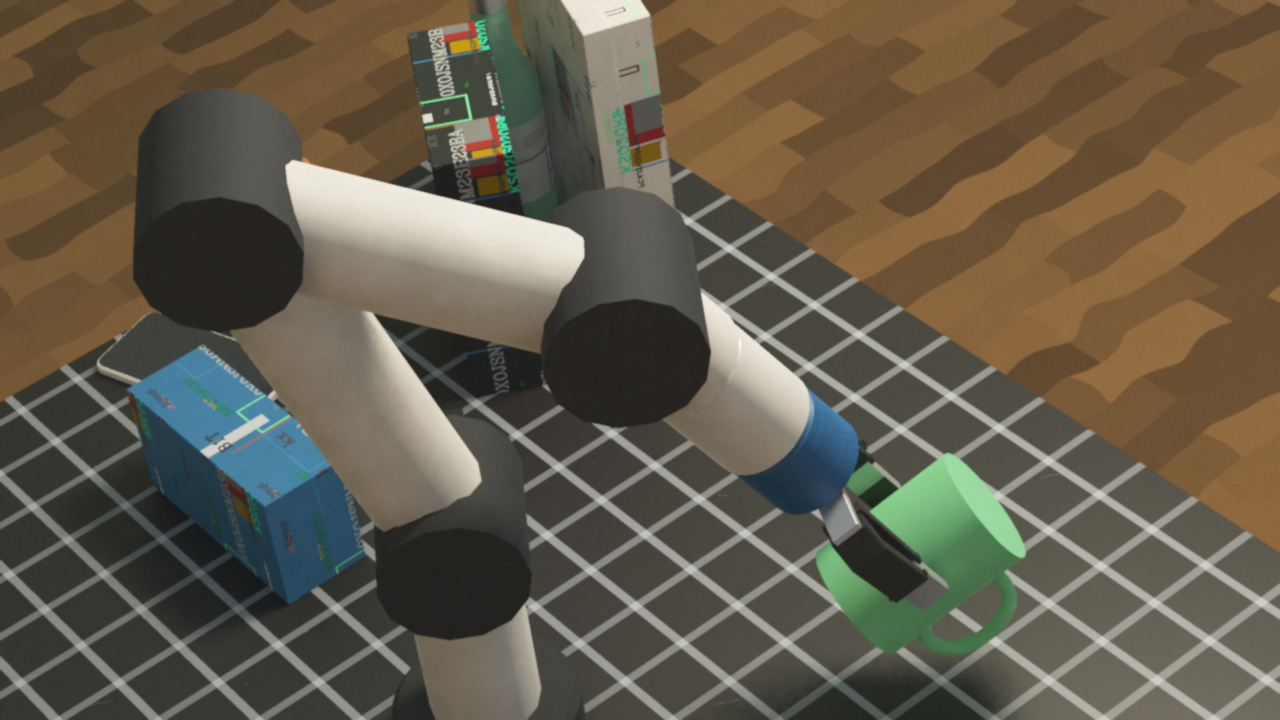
How much distance separates the camera from the mug at x=943, y=542? A rough figure will do. Spell it out.
Answer: Two hundred centimetres.
am i right that point x=869, y=504 is further from camera than point x=898, y=281
Yes or no?
Answer: No.
Distance of the box at x=245, y=473 from the lens? A rough figure will do. Spell it out.
Answer: Two hundred twenty centimetres.
At what distance from the camera does point x=941, y=482 appear? A rough figure will do. Spell it out.
Answer: Two hundred one centimetres.
